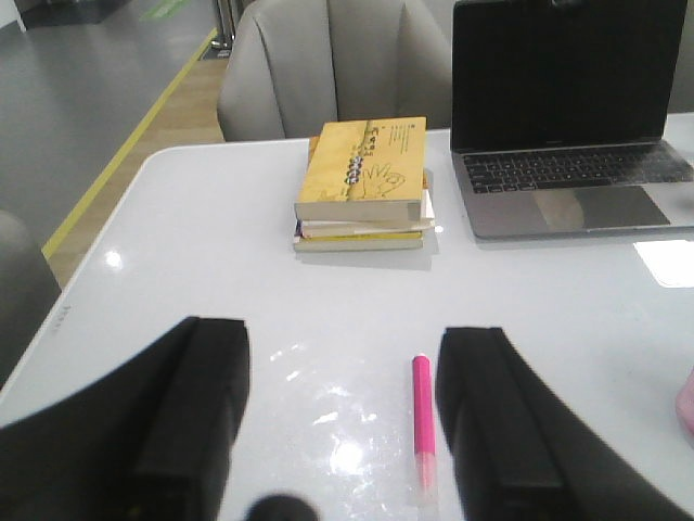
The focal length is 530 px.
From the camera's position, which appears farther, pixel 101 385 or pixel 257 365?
pixel 257 365

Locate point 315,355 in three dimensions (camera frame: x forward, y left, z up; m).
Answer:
(0.509, 0.032, -0.114)

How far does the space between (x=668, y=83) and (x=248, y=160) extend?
0.608 m

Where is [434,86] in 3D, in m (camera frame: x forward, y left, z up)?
(1.041, -0.169, 0.293)

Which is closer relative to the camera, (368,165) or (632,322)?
(632,322)

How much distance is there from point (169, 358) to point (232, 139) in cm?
97.6

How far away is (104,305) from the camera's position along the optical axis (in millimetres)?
587

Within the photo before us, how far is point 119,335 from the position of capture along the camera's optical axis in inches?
21.58

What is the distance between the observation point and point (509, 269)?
0.583 meters

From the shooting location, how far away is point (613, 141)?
770 millimetres

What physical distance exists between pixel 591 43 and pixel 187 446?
0.779 m

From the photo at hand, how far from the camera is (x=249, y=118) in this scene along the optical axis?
103.4 cm

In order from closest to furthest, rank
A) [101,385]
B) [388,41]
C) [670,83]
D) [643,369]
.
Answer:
[101,385] < [643,369] < [670,83] < [388,41]

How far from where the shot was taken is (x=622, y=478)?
0.228 feet

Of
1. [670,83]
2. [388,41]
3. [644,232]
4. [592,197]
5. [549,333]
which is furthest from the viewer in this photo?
[388,41]

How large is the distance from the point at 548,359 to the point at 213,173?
0.540 meters

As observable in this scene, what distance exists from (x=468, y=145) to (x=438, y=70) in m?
0.313

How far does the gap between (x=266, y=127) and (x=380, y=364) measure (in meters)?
0.696

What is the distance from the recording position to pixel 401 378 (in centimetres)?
48.0

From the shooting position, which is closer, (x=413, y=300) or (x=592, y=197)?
(x=413, y=300)

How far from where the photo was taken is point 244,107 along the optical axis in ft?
3.346

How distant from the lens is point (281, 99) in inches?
42.70

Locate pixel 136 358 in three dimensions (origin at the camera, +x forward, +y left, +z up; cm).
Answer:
(9.1, 3.6, -2.1)
